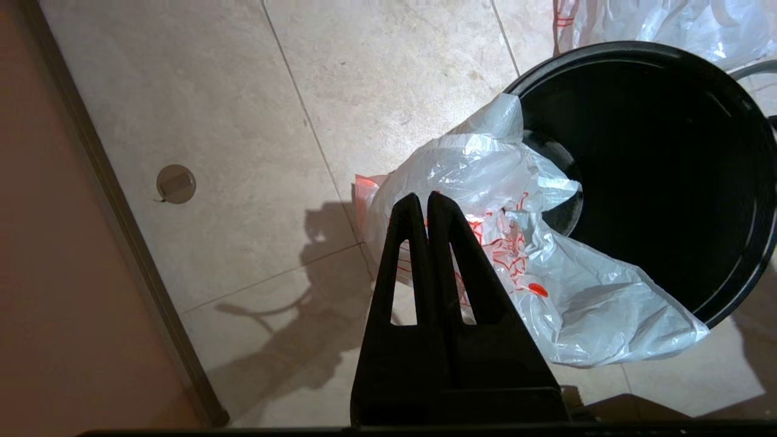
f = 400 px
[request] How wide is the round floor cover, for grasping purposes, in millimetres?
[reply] That'd be about 60 millimeters.
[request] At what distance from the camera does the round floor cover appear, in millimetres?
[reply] About 584 millimeters from the camera.
